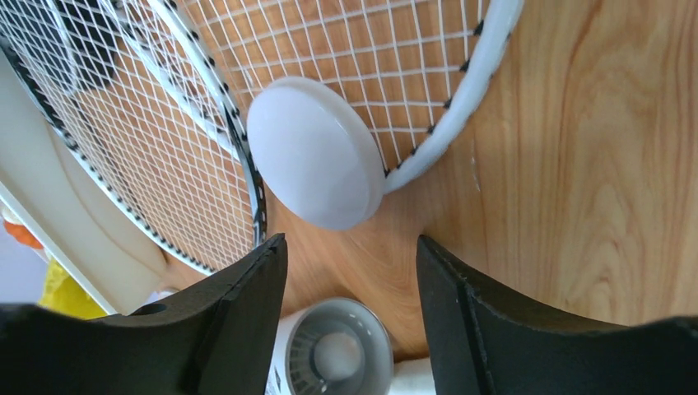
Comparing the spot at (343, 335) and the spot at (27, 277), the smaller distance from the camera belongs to the spot at (343, 335).
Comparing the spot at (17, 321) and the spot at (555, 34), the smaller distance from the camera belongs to the spot at (17, 321).
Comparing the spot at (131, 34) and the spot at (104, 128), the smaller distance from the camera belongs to the spot at (131, 34).
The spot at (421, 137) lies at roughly 120 mm from the camera.
